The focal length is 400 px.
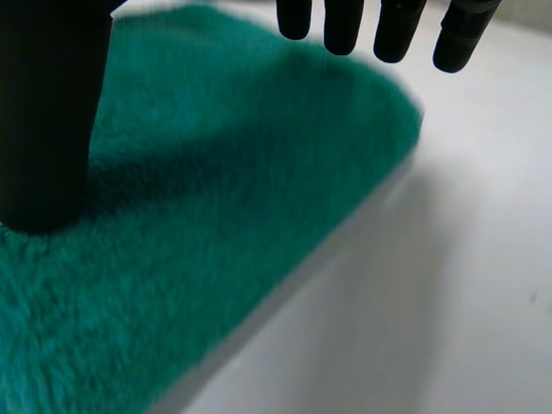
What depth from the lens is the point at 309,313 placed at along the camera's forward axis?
0.483 ft

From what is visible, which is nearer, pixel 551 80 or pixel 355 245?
pixel 355 245

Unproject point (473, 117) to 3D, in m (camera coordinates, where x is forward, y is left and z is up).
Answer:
(0.311, -0.155, 0.071)

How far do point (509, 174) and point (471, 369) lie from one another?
0.153 meters

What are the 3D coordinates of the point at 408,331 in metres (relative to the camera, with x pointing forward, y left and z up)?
(0.147, -0.048, -0.045)

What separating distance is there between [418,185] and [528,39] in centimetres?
47.1

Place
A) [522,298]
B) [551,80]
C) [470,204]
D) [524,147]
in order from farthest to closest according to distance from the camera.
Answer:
1. [551,80]
2. [524,147]
3. [470,204]
4. [522,298]

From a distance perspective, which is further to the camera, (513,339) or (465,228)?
(465,228)

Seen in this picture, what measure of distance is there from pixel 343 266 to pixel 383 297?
0.067ft

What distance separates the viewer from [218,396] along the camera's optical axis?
12.0 centimetres

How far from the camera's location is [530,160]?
0.264m

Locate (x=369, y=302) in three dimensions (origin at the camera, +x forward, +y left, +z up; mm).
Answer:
(155, -36, -37)

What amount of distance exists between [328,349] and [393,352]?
2.3 cm

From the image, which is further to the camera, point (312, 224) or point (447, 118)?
point (447, 118)

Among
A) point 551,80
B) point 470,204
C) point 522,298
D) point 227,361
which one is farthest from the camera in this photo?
point 551,80

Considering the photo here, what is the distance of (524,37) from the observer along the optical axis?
54.3 cm

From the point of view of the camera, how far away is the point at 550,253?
7.52 inches

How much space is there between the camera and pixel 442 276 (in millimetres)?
170

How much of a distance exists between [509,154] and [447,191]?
0.080 metres

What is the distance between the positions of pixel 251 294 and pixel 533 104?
0.346m

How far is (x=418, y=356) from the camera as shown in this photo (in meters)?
0.139

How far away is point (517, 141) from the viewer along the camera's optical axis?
0.285 meters

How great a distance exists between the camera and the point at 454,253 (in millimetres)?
183
